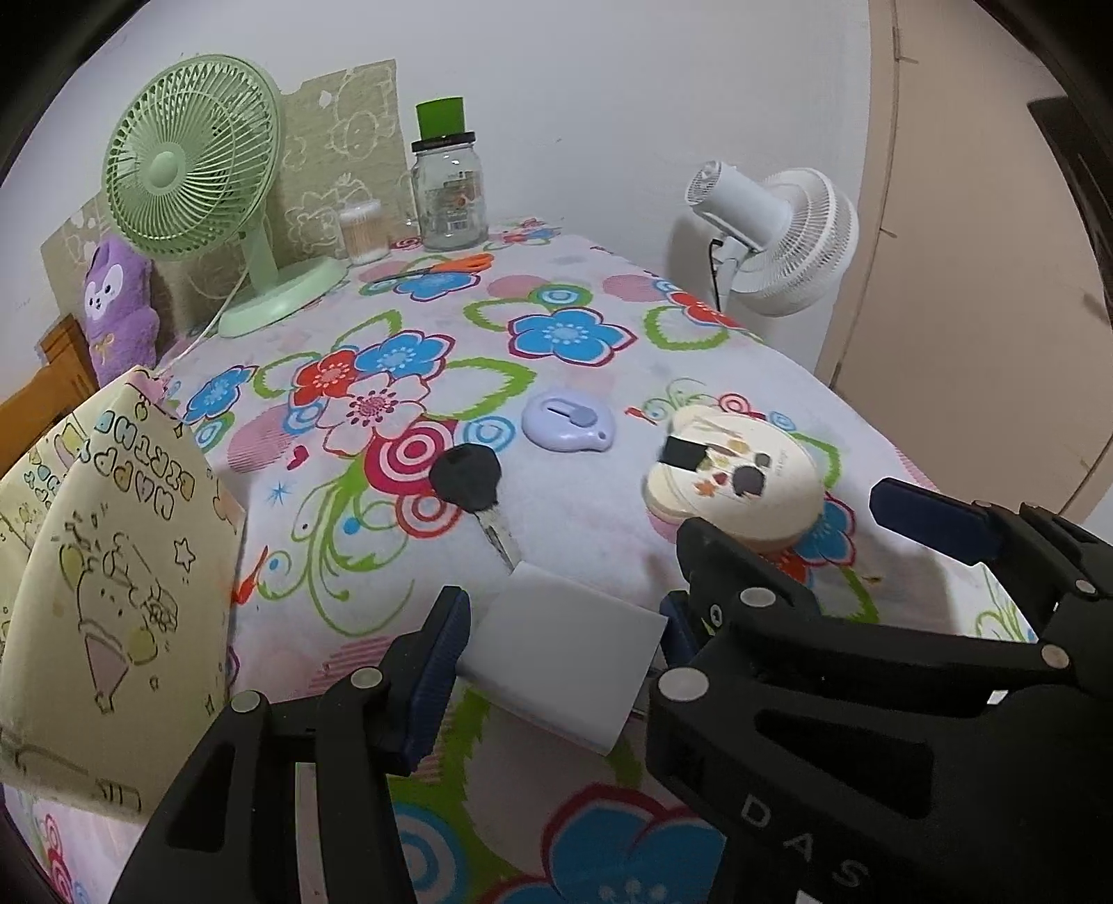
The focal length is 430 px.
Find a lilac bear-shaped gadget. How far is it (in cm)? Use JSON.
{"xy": [567, 422], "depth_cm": 19.2}
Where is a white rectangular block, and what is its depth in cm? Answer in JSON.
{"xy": [567, 654], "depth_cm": 10.0}
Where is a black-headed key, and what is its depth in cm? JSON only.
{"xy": [473, 490], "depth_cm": 17.6}
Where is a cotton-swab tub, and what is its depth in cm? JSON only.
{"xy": [362, 230], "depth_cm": 40.8}
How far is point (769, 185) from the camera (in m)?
0.543
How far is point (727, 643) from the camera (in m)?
0.067
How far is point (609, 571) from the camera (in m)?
0.151
